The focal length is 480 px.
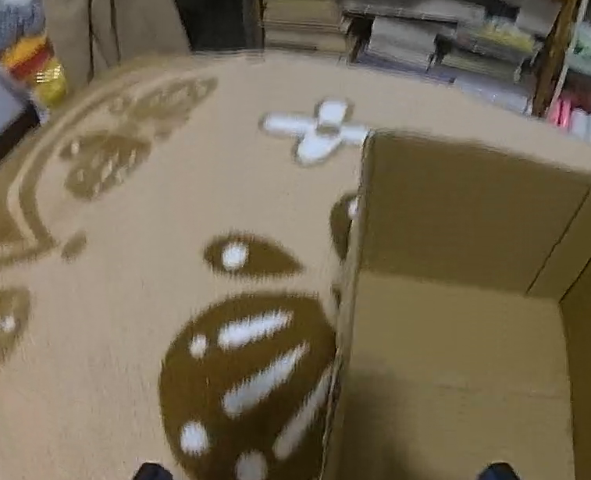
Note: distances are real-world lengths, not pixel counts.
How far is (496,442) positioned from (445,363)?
0.053 metres

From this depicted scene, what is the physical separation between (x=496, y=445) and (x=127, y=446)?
0.655 feet

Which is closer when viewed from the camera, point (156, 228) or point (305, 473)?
point (305, 473)

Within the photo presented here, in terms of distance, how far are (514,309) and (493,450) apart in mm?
93

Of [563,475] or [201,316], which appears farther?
[201,316]

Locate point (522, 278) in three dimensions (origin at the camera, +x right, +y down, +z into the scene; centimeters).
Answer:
(13.5, 1.8, 26.5)

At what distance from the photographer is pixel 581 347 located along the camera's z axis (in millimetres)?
238

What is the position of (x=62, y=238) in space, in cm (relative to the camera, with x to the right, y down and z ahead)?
(-17.7, -0.8, 33.9)

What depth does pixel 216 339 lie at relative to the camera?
269 mm

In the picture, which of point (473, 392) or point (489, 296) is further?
point (489, 296)

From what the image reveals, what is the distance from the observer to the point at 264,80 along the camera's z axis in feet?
1.545

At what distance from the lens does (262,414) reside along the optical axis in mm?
239

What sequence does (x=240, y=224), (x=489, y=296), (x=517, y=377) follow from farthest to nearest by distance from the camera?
1. (x=240, y=224)
2. (x=489, y=296)
3. (x=517, y=377)

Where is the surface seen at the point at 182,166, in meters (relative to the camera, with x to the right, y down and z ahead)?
(-0.090, -0.061, 0.380)

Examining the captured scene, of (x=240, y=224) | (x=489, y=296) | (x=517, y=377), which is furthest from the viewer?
(x=240, y=224)

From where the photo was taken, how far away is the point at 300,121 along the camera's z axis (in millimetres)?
412

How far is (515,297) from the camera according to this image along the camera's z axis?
0.278 metres

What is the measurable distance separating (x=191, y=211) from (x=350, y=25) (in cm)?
87.0

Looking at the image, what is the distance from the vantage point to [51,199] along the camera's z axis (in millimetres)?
377

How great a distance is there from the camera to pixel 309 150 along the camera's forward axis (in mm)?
382

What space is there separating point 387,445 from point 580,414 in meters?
0.113

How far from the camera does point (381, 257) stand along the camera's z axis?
0.278 metres

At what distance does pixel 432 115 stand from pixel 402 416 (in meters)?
0.290
